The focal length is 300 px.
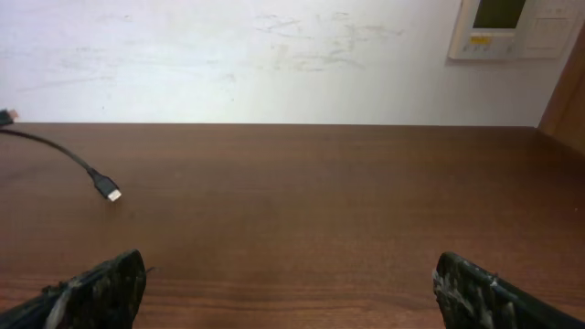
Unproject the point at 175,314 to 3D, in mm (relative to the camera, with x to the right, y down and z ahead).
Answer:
(-100, 133, 257)

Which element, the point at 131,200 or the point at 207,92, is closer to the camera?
the point at 131,200

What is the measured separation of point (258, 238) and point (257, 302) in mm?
80

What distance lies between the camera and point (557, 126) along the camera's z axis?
60.3cm

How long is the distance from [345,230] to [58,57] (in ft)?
1.986

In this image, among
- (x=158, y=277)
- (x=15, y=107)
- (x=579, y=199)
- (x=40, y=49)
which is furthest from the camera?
(x=15, y=107)

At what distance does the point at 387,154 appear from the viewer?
520 mm

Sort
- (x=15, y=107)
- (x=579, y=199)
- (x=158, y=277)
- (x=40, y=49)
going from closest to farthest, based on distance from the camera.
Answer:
(x=158, y=277) < (x=579, y=199) < (x=40, y=49) < (x=15, y=107)

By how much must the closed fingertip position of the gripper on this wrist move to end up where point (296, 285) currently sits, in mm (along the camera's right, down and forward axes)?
(7, 83, 191)

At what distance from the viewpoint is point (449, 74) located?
1.924ft

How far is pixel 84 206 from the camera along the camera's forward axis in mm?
382

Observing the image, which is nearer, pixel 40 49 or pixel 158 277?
pixel 158 277

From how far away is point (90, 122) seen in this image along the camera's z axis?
0.615 meters

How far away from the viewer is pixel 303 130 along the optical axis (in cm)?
60.6

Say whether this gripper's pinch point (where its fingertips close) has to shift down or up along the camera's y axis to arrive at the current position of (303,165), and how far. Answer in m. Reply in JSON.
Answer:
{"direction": "up", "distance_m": 0.031}

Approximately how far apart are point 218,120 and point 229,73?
0.332 feet

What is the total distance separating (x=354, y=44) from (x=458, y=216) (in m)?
0.353

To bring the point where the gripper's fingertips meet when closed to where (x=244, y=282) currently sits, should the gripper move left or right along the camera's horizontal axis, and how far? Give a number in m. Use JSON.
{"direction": "left", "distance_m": 0.044}

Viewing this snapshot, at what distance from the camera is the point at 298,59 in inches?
22.26

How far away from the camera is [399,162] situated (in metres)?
0.498

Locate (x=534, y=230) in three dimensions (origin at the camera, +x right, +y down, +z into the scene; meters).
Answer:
(0.299, 0.083, 0.360)

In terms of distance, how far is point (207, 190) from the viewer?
0.419 meters

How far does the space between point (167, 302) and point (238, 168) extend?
0.237m

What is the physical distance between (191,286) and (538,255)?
37.3cm

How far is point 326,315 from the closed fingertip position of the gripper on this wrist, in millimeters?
194

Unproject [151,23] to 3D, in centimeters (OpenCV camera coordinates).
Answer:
(-24.8, -25.0, 52.6)

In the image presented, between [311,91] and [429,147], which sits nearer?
[429,147]
